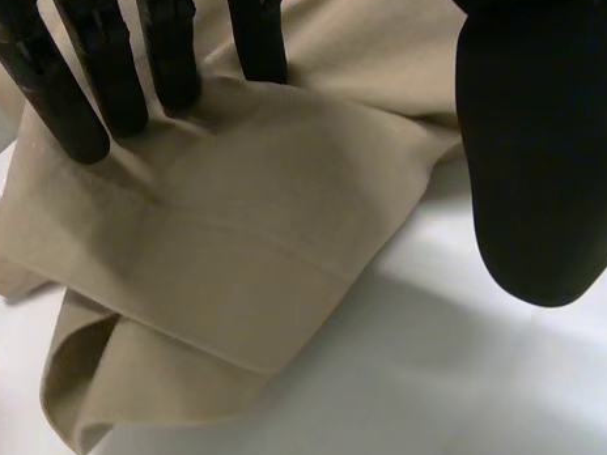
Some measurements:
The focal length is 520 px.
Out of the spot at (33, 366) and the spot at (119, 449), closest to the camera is the spot at (119, 449).
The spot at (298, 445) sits 0.14 m from the camera.
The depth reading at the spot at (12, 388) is 0.22 m.
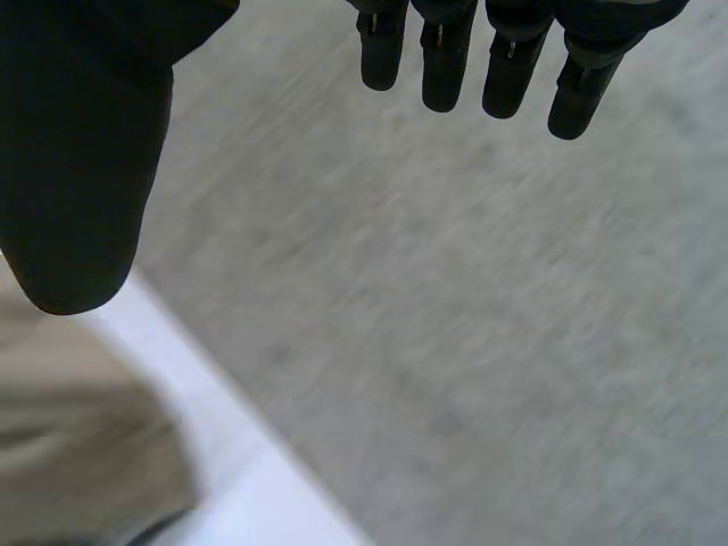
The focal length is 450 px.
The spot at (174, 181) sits 0.54 m from the camera.
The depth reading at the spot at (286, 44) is 0.52 m.
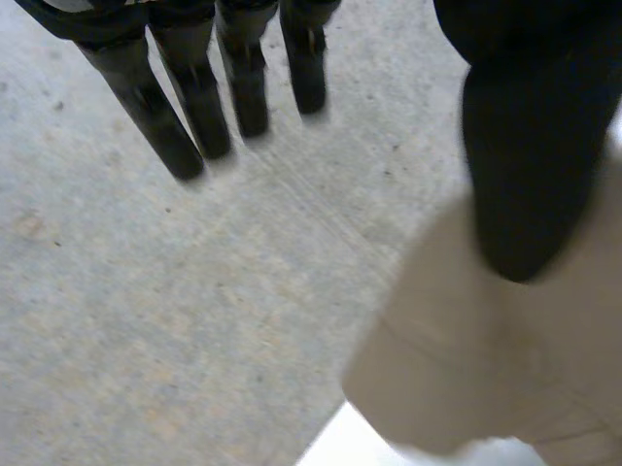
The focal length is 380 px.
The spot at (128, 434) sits 0.42 m from the camera.
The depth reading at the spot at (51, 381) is 0.41 m.
